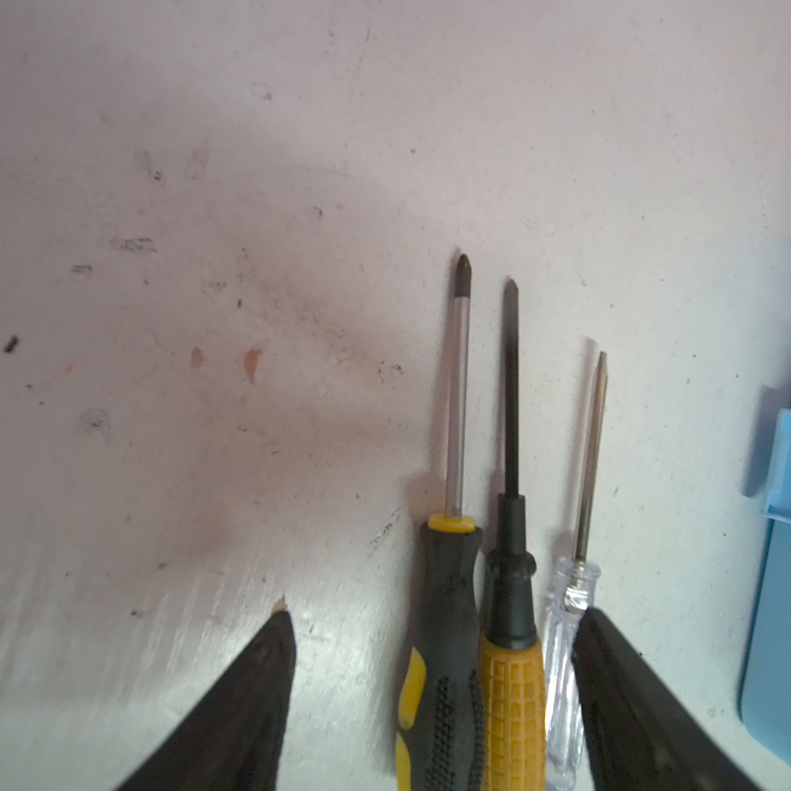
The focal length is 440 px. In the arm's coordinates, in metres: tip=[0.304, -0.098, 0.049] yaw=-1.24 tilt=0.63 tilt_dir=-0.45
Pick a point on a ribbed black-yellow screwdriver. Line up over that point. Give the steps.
Ribbed black-yellow screwdriver: pixel (438, 706)
Spot straight below the gripper: (364, 569)
Gap right in the picture ≈ 0.013 m
Gap up in the picture ≈ -0.031 m
Picture right, in the arm's axes = (cos(yaw), sin(yaw)) = (cos(-1.24), sin(-1.24)) = (0.325, -0.946)
Picture up, in the arm's axes = (-sin(yaw), cos(yaw)) = (0.946, 0.325)
Move = gap right × picture right + gap up × picture up = 0.013 × (0.325, -0.946) + (-0.031) × (0.946, 0.325) = (-0.025, -0.022) m
New position = tip + move = (0.304, -0.098) + (-0.025, -0.022) = (0.279, -0.120) m
Length of the move = √((-0.025)² + (-0.022)²) = 0.033 m
Lined up before moving (within 0.02 m)? 0.033 ≥ 0.02, so no
